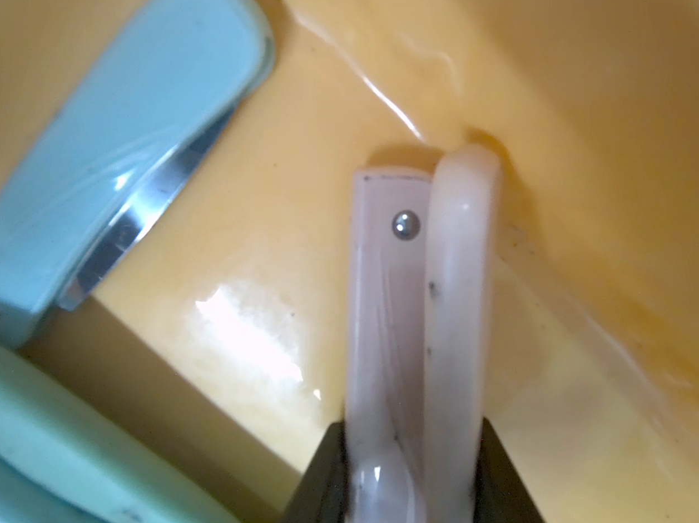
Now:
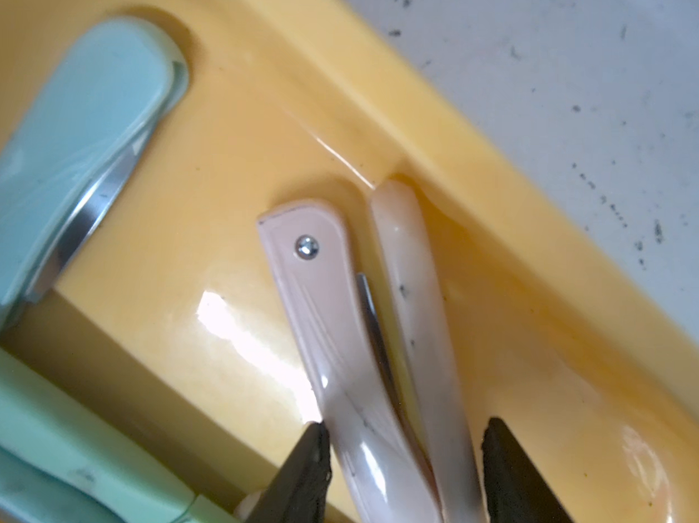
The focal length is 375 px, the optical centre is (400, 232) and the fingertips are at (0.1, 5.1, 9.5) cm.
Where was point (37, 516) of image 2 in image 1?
out of view
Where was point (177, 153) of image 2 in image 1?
[252, 147]
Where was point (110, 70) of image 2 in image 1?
[190, 38]
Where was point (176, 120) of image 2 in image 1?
[254, 108]
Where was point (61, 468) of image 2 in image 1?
[103, 506]
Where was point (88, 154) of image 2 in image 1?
[153, 141]
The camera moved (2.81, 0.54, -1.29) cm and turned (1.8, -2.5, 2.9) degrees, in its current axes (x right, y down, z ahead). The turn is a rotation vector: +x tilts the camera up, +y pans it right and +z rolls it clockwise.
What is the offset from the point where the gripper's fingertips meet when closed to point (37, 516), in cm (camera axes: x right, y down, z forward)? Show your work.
Match in image 1: out of view, so can't triangulate
Estimated depth ≈ 9.5 cm
Right of the camera ≈ -9.2 cm
Down from the camera ≈ 6.7 cm
From the fingertips = (right, down, depth) − fingertips = (-9.2, 6.7, 9.5) − (0.1, 5.1, 9.5) = (-9.3, 1.6, 0.0) cm
Would the fingertips close on that exact spot? no
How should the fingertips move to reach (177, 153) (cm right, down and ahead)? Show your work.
Match in image 1: (252, 147)
Lens distortion: small
With the camera's turn undone = (252, 147) rotated by (-1.8, 2.5, -2.9) degrees = (268, 168)
Disparity in x = 268 − 177 = 91 px
Pixels from centre = 268 − 400 = -132 px
Depth = (focal length × move right − pixels from centre × move ahead) ÷ disparity = (375 × 2.81 − (-132) × (-1.29)) ÷ 91 = (1053.75 − 170.28) ÷ 91 = 883.47 ÷ 91 = 9.7 cm
Right of the camera = (x − centre x) × depth ÷ focal length = (177 − 400) × 9.7 ÷ 375 = -5.8 cm
Down from the camera = (y − centre y) × depth ÷ focal length = (153 − 232) × 9.7 ÷ 375 = -2.0 cm
From the fingertips = (right, down, depth) − fingertips = (-5.8, -2.0, 9.7) − (0.1, 5.1, 9.5) = (-5.9, -7.1, 0.2) cm
Would the fingertips close on that exact spot? no
